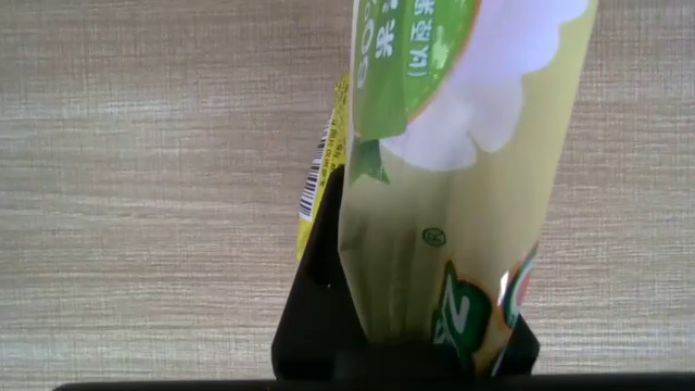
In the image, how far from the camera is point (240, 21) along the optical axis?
180 mm

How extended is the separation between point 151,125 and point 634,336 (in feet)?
0.92

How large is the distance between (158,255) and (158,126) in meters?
0.07

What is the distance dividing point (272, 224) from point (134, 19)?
0.417ft

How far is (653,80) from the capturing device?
0.18 meters

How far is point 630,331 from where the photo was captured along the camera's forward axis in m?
0.19

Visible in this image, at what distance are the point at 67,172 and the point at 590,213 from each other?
27.6 centimetres

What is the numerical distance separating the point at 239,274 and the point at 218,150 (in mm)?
66

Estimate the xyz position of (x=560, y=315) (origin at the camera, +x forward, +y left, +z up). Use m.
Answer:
(0.188, -0.116, -0.065)

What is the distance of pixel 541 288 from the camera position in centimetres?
18.7

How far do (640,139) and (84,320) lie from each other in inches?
12.23

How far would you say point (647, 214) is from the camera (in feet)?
0.61

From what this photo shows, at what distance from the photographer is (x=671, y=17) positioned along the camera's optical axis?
180mm

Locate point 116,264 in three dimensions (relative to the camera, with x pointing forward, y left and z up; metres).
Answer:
(0.188, 0.121, -0.038)

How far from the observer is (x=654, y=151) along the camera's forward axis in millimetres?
183

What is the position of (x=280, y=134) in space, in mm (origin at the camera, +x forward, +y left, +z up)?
(183, 33, 31)

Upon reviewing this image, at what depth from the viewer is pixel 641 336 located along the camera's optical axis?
0.616 ft

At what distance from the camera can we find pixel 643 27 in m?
0.18
